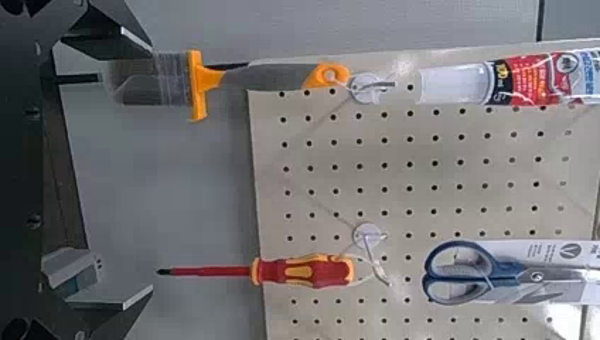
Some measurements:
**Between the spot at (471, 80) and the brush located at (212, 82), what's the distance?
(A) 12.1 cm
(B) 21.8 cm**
B

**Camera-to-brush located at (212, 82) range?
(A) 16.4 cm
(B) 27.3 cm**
B

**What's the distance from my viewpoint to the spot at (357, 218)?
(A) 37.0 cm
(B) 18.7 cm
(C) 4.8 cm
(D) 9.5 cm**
A

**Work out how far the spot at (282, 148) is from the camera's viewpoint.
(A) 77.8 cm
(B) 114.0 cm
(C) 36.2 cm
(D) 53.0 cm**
C

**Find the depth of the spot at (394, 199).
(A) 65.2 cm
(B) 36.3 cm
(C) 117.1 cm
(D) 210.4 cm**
B

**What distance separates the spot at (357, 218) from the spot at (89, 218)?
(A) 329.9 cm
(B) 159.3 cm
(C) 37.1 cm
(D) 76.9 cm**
C

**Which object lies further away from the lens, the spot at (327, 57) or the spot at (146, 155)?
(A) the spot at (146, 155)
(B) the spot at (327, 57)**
A

